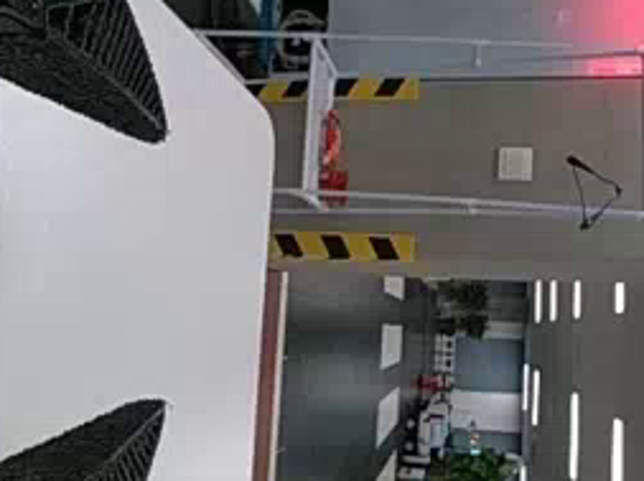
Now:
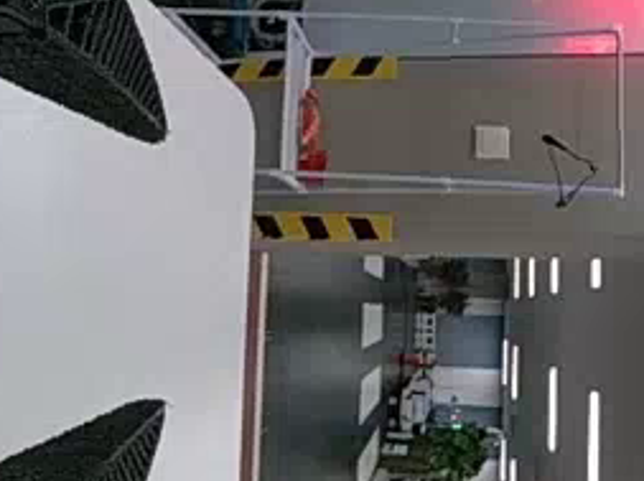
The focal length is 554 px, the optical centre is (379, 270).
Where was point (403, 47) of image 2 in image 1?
[425, 68]
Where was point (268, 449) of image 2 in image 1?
[283, 469]
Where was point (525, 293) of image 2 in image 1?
[547, 317]
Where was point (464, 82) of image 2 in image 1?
[487, 103]
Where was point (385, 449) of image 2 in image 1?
[402, 473]
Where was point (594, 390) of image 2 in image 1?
[618, 419]
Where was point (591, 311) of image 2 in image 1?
[615, 337]
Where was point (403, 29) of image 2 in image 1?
[426, 51]
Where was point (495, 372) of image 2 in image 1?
[514, 397]
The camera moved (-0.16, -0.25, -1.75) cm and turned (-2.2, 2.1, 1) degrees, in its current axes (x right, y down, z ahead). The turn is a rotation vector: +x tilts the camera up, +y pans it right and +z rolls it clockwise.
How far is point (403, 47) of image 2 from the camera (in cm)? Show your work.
Same point in image 1: (425, 68)
Lens distortion: small
Corrected for the turn = (425, 68) rotated by (2.2, -2.1, -1) degrees = (401, 43)
Shift in y = 43 - 47 = -4 px, too small to triangulate
Estimated depth: about 218.5 cm
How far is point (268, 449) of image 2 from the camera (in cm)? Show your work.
Same point in image 1: (283, 469)
Lens distortion: small
Corrected for the turn = (283, 469) rotated by (2.2, -2.1, -1) degrees = (267, 448)
Shift in x = 267 - 268 = -1 px, too small to triangulate
Estimated depth: about 326.8 cm
